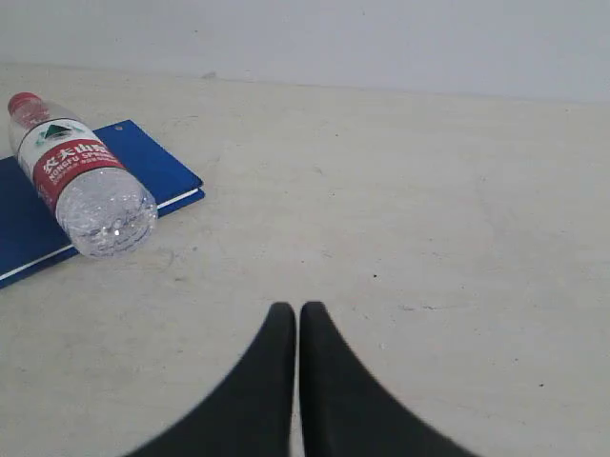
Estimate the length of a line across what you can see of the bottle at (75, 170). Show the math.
Real size ≈ 6.0 cm
Opposite edges: (43, 201), (103, 144)
Apparent size = √((103 − 43)² + (201 − 144)²) = 83 px
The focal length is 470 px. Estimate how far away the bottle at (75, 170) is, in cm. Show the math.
Depth = focal length × real size ÷ apparent size = 470 × 6.0 ÷ 83 = 34.0 cm
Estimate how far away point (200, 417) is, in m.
0.068
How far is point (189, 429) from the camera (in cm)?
6.5
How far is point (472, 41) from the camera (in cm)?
59.1
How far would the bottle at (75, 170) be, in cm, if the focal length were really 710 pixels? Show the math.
Depth = focal length × real size ÷ apparent size = 710 × 6.0 ÷ 83 = 51.3 cm
